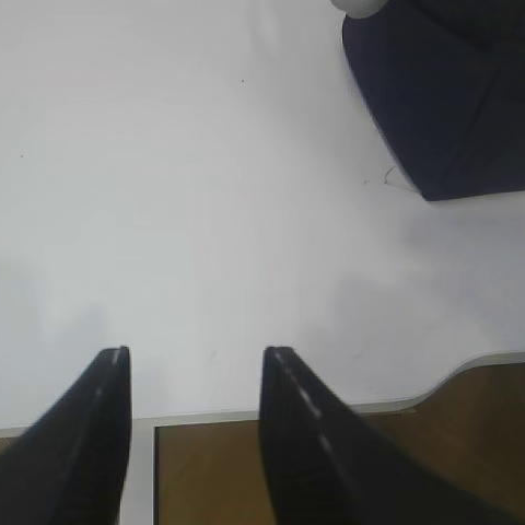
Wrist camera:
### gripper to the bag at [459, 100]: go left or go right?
Right, no doubt.

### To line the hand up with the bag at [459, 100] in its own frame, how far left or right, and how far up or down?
It's 16.2 cm to the right and 3.7 cm up in the gripper's frame.

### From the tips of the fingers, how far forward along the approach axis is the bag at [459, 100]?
About 23.9 cm, forward only.

